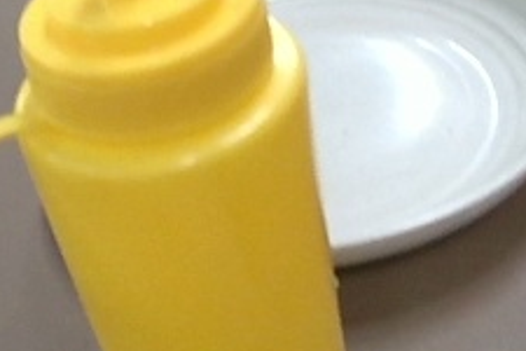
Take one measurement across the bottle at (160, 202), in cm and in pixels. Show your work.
Actual size ≈ 4.2 cm
Opposite edges: (49, 218), (315, 180)
Size in the image = √((315 − 49)² + (218 − 180)²) = 269 px
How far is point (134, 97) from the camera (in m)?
0.123
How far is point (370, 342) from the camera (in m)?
0.261
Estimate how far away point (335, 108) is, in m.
0.346
